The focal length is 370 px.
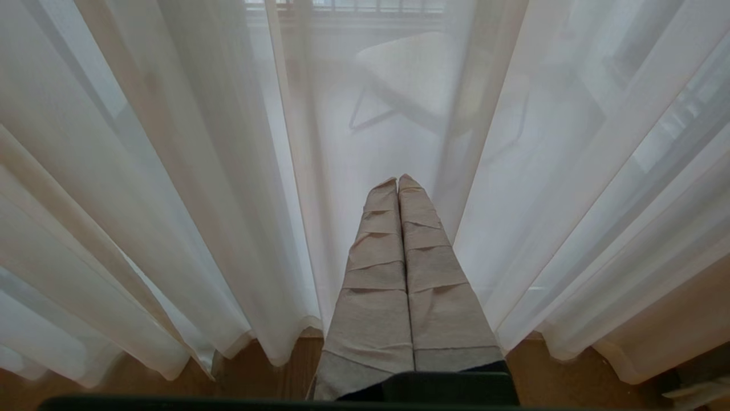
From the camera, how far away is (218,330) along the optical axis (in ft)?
3.297

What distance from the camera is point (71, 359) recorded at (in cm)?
101.7

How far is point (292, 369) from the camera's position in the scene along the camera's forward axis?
3.422ft

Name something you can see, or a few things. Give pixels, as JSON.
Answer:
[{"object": "sheers", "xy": [239, 172]}, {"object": "pale chair", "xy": [410, 75]}]

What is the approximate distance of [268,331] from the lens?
0.969 m

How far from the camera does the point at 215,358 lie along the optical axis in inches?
41.61

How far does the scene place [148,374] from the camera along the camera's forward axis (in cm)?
103.2
